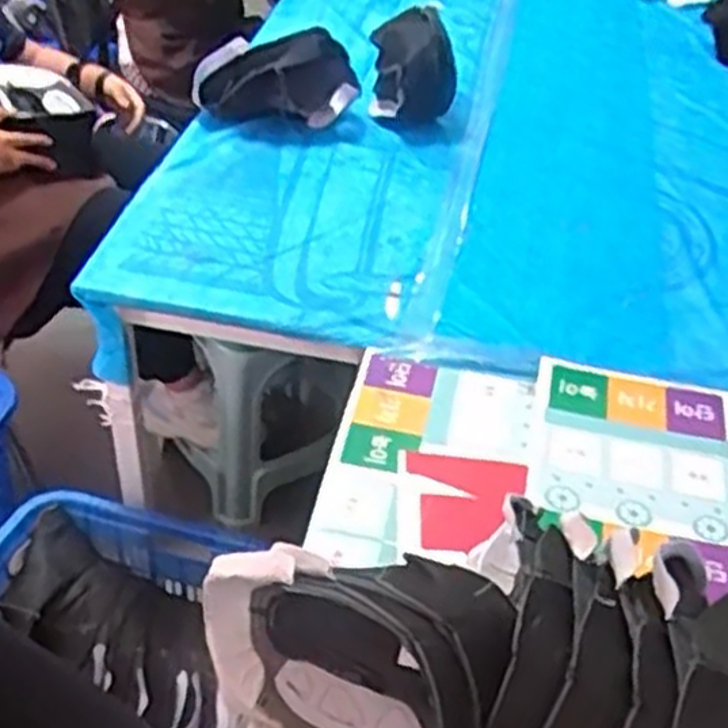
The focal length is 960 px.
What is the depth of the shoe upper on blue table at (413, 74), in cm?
168.4
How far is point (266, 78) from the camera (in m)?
1.558
